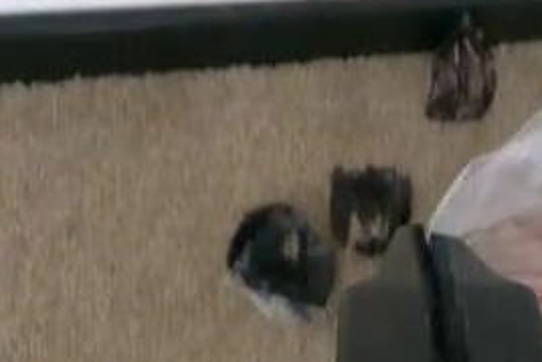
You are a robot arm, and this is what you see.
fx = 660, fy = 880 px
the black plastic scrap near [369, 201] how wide 2.5 in
